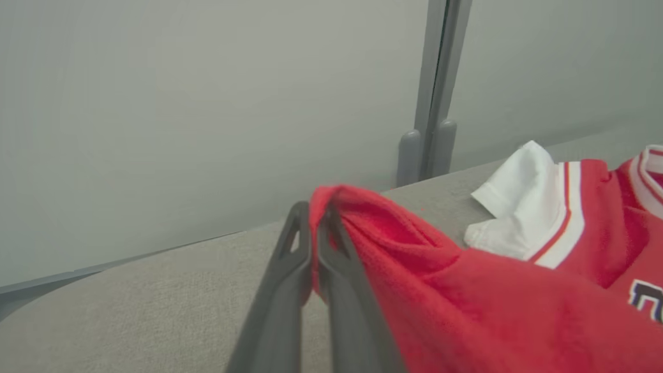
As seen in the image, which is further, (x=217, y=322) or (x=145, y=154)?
(x=145, y=154)

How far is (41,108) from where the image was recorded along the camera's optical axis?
1.193 feet

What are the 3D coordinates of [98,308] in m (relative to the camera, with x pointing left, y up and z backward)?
(0.178, -0.094, -0.235)

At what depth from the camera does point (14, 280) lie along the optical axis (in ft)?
1.84

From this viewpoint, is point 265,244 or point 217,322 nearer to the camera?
point 217,322

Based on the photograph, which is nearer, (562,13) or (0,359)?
(0,359)

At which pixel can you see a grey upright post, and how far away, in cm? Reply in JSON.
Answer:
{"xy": [440, 73], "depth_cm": 51.8}

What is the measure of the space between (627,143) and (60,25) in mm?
615

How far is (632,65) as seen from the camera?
0.60 meters

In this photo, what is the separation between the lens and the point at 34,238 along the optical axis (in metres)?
0.50

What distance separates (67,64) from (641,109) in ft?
3.54

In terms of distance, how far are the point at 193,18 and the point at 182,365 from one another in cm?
35.0

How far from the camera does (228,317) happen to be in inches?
8.58

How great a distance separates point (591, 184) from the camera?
25.8 centimetres

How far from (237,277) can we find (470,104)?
515 mm

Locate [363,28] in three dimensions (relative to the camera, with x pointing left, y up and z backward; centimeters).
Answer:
(-4.3, 21.5, -41.9)

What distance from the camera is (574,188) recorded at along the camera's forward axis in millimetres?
258

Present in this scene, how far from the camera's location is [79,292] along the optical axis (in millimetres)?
249
